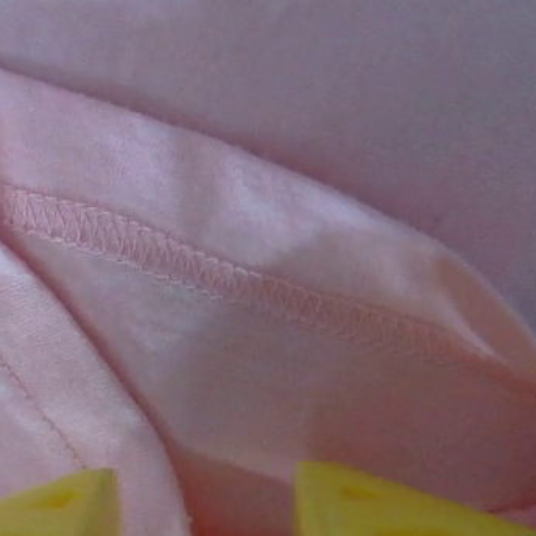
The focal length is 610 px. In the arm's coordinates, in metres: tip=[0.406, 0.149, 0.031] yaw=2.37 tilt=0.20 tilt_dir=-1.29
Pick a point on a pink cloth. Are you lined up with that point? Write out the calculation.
Pink cloth: pixel (16, 284)
Spot straight below the gripper: (219, 437)
Gap right in the image ≈ -0.034 m
Gap up in the image ≈ 0.028 m
Image right, in the arm's axes = (cos(yaw), sin(yaw)) = (cos(2.37), sin(2.37)) = (-0.717, 0.697)
Image up, in the arm's axes = (-sin(yaw), cos(yaw)) = (-0.697, -0.717)
Move = gap right × image right + gap up × image up = -0.034 × (-0.717, 0.697) + 0.028 × (-0.697, -0.717) = (0.005, -0.044) m
New position = tip + move = (0.406, 0.149) + (0.005, -0.044) = (0.411, 0.105) m
Length of the move = √(0.005² + (-0.044)²) = 0.044 m
Lined up (within 0.02 m)? 0.044 ≥ 0.02, so no
